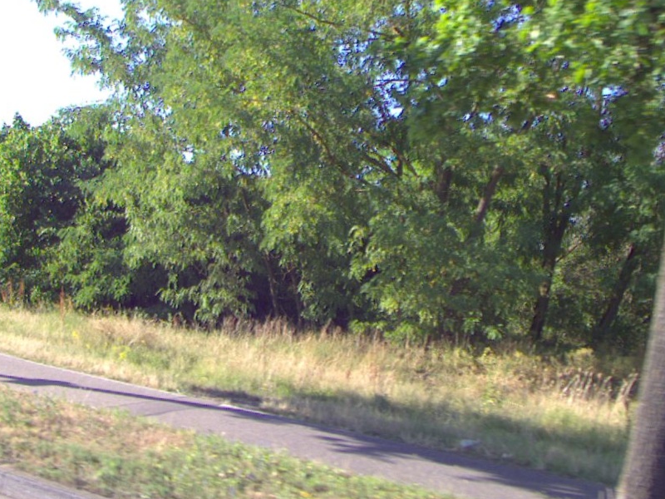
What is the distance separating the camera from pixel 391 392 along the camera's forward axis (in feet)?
40.2

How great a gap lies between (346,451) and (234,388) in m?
3.33

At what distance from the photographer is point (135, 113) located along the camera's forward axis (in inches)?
710

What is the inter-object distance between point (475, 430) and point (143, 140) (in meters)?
10.1

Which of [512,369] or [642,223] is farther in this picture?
[642,223]

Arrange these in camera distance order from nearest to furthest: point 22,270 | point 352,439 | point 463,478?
point 463,478
point 352,439
point 22,270

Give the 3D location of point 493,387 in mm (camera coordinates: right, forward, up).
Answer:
(2178, 11905, -1870)

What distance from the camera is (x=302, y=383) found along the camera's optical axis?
12197 millimetres

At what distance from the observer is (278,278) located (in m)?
21.4

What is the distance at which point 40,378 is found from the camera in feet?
32.7

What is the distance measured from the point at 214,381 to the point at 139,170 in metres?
10.0

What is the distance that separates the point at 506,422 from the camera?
10.7 meters

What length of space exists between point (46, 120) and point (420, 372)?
13.0 m

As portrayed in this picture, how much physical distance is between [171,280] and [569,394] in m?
9.25

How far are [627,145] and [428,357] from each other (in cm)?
801

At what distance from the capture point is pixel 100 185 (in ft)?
70.6

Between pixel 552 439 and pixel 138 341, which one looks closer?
pixel 552 439

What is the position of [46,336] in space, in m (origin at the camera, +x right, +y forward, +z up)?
(-5.05, 13.92, -1.47)

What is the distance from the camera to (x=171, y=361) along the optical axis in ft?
43.0

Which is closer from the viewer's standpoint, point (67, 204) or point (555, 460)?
point (555, 460)

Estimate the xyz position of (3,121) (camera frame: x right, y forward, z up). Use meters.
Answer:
(-9.69, 23.28, 3.67)

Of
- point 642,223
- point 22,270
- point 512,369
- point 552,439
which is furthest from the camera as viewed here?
point 22,270

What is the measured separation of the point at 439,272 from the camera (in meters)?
15.2
